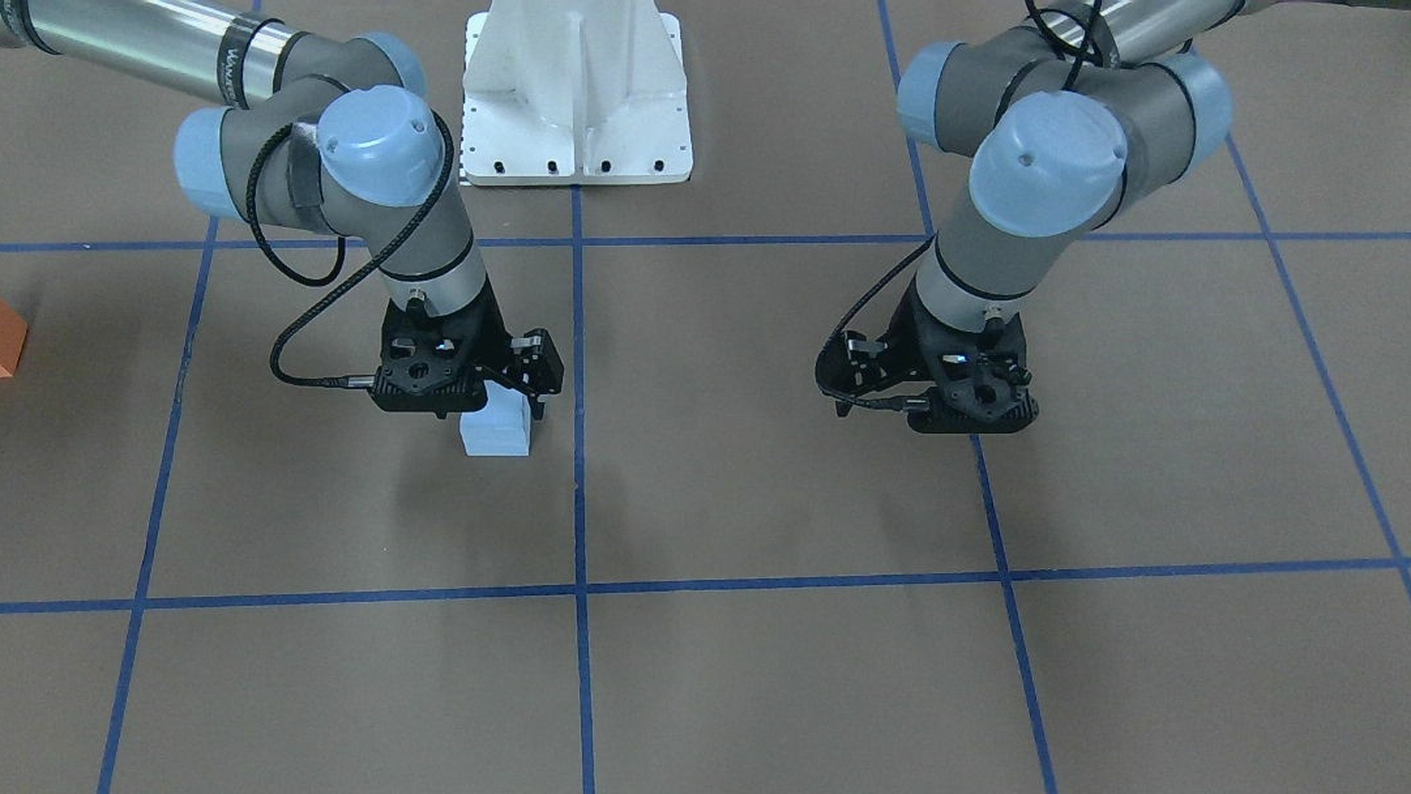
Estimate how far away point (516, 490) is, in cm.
87.2
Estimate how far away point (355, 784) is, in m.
0.758
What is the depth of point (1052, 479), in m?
0.910
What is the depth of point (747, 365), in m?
0.941
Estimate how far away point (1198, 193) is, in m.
1.071
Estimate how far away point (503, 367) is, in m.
0.767
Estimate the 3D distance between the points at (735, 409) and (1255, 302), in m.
0.613
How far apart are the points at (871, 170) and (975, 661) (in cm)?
58.2
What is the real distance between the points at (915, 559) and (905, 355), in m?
0.255
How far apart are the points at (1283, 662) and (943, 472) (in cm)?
35.2
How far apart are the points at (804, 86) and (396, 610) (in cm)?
79.6
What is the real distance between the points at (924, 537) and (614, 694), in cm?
33.7
